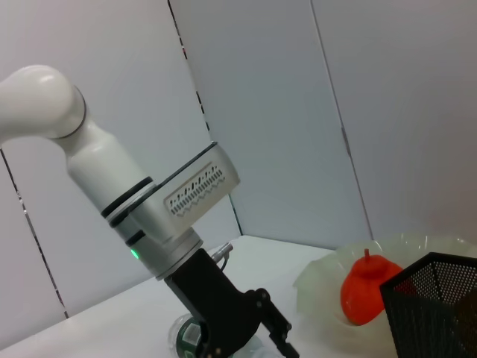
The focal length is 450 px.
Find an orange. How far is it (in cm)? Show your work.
Pixel: (366, 290)
Opposite edges: (349, 321), (384, 258)
Span in the image = √((384 − 349)² + (321 − 258)²) = 72 px
Actual span ≈ 8.5 cm
Depth = focal length × actual span ÷ span in the image = 450 × 8.5 ÷ 72 = 53.1 cm
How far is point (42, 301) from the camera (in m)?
0.85
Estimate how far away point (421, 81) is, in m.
0.55
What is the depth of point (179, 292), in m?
0.42
